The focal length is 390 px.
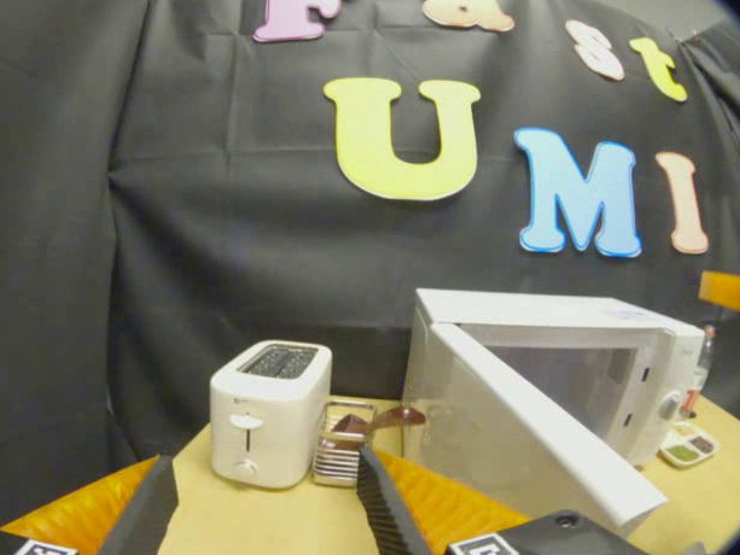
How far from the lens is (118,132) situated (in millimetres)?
726

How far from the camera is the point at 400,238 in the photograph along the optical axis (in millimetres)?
822

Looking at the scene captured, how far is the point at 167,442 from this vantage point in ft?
2.733

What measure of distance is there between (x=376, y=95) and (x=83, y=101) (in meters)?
0.659

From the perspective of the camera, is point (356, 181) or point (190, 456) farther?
point (356, 181)

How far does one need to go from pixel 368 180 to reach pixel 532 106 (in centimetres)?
50.3

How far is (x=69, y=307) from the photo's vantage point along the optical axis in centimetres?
58.5

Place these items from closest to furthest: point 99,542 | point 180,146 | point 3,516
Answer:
point 99,542, point 3,516, point 180,146

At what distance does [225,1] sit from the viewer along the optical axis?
30.66 inches

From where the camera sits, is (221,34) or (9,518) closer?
(9,518)

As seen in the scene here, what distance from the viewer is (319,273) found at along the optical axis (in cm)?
80.4

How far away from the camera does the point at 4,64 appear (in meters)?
0.346

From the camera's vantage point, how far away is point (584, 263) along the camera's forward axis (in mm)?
847

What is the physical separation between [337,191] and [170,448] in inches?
33.73

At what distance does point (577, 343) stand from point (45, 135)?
95.7 centimetres

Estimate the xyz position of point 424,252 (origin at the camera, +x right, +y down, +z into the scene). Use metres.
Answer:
(0.119, -0.060, 0.828)

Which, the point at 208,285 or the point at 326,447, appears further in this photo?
the point at 208,285

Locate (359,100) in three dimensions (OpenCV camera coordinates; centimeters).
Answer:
(0.0, -45.7, 80.5)

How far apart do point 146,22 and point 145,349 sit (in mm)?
1040

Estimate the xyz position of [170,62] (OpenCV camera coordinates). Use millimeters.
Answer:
(-456, -638, 744)

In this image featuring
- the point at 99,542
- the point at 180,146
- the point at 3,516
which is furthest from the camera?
the point at 180,146

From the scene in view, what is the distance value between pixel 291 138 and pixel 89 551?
857mm

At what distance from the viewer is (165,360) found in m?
0.797
